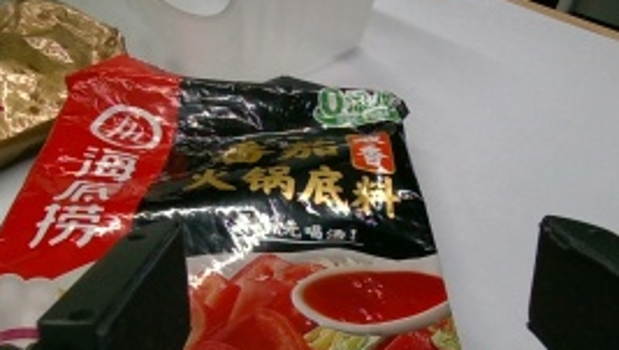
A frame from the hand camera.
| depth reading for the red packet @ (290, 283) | 14.2 cm |
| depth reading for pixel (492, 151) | 25.6 cm |
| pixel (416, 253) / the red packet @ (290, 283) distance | 4.5 cm |
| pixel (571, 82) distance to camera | 32.0 cm |
